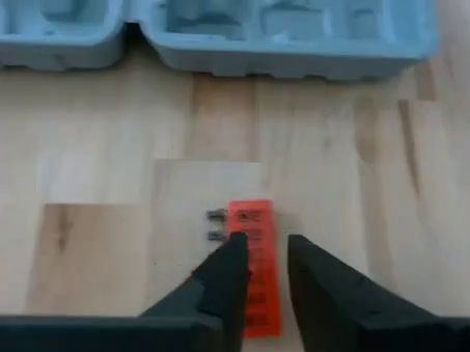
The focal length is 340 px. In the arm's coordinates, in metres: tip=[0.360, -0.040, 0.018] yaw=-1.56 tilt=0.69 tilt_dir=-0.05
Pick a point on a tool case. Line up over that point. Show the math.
Tool case: pixel (251, 31)
Where the gripper would land: (257, 260)
Error right in the picture ≈ -0.001 m
Error up in the picture ≈ 0.106 m
Picture right, in the arm's axes = (cos(yaw), sin(yaw)) = (cos(-1.56), sin(-1.56)) = (0.011, -1.000)
Picture up, in the arm's axes = (-sin(yaw), cos(yaw)) = (1.000, 0.011)
Move = error right · picture right + error up · picture up = -0.001 · (0.011, -1.000) + 0.106 · (1.000, 0.011) = (0.106, 0.002) m
New position = tip + move = (0.360, -0.040) + (0.106, 0.002) = (0.466, -0.038) m
Length of the move = √(0.106² + 0.002²) = 0.106 m
Lined up before the move (within 0.02 m)? 0.106 ≥ 0.02, so no
